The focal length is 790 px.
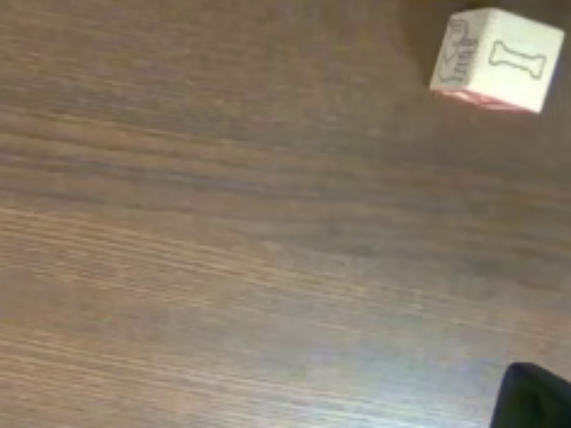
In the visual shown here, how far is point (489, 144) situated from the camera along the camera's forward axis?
0.336m

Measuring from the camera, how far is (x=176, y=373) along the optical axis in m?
0.314

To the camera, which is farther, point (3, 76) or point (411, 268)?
point (411, 268)

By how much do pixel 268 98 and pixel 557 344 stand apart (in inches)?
6.19

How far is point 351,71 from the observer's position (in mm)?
315

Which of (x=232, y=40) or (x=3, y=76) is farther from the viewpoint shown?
(x=232, y=40)

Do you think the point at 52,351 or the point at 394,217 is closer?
the point at 52,351

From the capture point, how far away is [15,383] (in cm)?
29.6

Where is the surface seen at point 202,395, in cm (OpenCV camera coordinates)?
(-3.4, 7.1, 31.8)

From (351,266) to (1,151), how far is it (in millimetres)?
144

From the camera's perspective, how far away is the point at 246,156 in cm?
30.8

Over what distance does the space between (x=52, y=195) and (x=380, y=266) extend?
132 mm

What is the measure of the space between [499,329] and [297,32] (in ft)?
0.478

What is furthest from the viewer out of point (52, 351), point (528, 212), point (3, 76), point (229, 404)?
point (528, 212)

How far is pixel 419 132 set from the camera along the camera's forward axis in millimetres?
327

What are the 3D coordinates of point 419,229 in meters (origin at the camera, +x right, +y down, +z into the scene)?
(0.051, 0.005, 0.333)

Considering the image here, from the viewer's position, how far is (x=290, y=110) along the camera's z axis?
31.1 cm

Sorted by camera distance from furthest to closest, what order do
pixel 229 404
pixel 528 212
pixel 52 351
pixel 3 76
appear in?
pixel 528 212
pixel 229 404
pixel 52 351
pixel 3 76

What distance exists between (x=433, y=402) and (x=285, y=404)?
0.061 m

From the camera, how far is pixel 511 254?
0.346 meters

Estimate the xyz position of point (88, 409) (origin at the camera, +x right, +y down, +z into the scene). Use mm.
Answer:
(-77, 76, 306)

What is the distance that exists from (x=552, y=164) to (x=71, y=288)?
0.198 m

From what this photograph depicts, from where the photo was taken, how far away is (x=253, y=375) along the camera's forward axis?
323 millimetres
